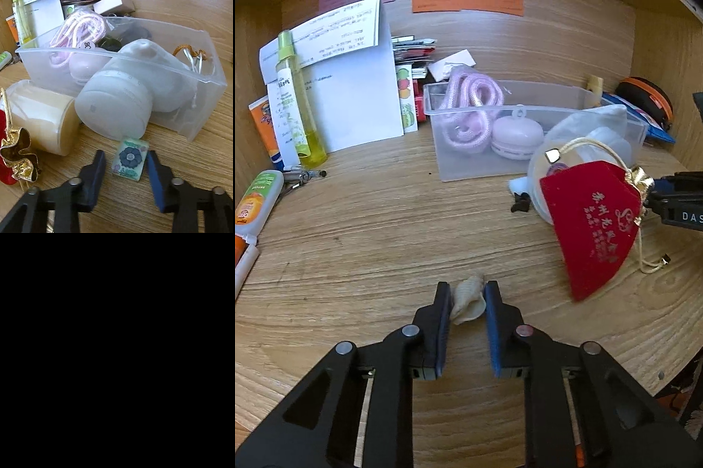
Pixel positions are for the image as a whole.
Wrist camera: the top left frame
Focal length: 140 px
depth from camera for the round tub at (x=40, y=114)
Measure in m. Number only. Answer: 0.098
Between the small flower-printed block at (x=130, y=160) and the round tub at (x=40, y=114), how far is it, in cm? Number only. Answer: 8.2
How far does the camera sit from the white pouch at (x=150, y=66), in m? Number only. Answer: 0.094
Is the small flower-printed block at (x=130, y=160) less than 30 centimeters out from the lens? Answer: yes
